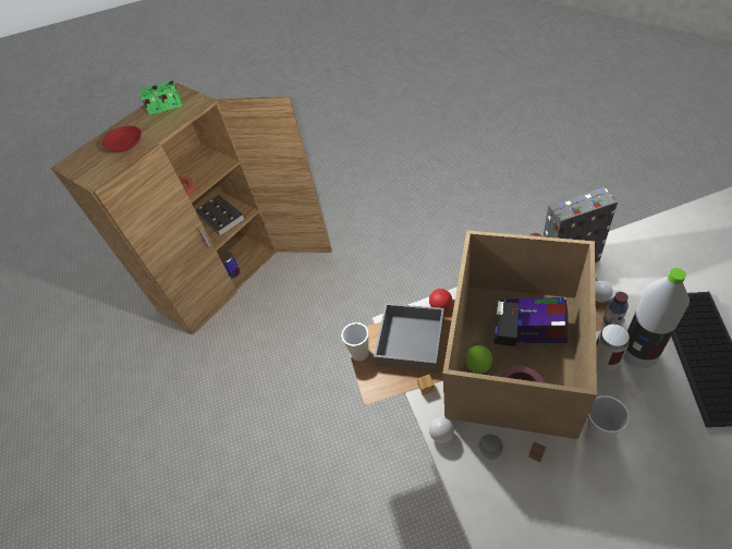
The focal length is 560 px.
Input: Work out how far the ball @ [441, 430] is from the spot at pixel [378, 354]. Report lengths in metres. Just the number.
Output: 0.27
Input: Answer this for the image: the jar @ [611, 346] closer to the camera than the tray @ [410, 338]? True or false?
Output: true
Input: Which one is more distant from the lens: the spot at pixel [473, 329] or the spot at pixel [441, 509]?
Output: spot at pixel [441, 509]
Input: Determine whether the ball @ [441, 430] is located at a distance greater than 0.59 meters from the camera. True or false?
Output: true
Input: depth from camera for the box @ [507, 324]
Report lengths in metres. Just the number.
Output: 1.30
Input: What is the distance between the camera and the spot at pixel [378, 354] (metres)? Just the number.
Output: 1.41
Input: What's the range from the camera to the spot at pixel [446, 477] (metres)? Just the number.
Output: 1.22
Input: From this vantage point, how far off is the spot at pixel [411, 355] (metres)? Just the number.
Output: 1.42
